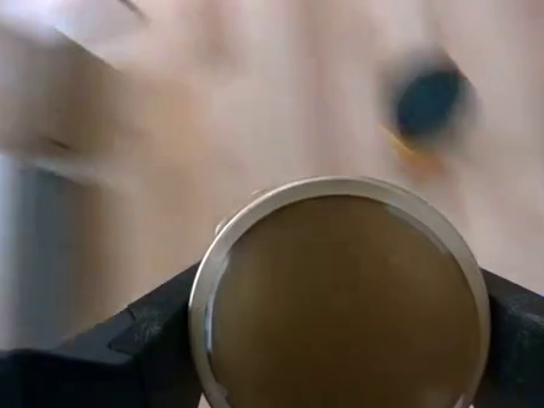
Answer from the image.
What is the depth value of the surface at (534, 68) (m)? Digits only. 0.287
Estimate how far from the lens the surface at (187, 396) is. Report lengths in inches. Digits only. 3.0
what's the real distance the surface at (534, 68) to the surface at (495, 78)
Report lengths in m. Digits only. 0.028
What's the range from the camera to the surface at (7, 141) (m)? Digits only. 0.356
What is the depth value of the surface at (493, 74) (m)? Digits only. 0.295
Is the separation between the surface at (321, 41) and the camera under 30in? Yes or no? Yes
